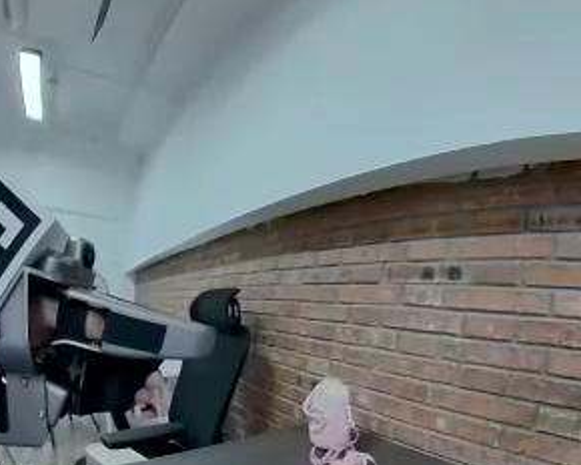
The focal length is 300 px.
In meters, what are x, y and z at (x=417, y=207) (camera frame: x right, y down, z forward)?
(0.310, -0.076, 0.743)

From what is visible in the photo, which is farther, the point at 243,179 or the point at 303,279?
the point at 243,179

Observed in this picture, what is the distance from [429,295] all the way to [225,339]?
0.81 m

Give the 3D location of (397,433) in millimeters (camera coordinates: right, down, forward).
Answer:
(234, 488, 600)

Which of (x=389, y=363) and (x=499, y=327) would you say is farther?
(x=389, y=363)

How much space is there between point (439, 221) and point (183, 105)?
293.0cm

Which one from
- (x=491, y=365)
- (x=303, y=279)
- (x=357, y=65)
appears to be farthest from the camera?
(x=303, y=279)

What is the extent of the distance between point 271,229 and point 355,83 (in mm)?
652

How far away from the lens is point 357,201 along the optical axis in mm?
937

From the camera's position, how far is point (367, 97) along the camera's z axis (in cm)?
82.7

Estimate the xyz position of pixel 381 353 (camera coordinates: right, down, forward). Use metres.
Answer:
(0.221, 0.306, 0.713)

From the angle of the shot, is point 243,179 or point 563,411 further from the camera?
point 243,179

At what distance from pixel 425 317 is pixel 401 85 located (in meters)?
0.58

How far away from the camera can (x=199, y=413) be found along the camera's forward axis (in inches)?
41.82

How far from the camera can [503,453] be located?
37.7 centimetres

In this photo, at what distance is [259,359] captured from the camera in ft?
3.95

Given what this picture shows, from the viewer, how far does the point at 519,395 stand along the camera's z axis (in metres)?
0.40

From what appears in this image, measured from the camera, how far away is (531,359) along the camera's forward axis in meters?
0.40

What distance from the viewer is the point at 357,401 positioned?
73.5cm

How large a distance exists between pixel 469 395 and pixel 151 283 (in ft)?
10.91

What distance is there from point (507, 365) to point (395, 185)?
0.52 metres

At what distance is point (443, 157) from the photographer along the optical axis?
585mm

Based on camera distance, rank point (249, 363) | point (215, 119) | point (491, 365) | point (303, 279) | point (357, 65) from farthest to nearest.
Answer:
point (215, 119) → point (249, 363) → point (303, 279) → point (357, 65) → point (491, 365)
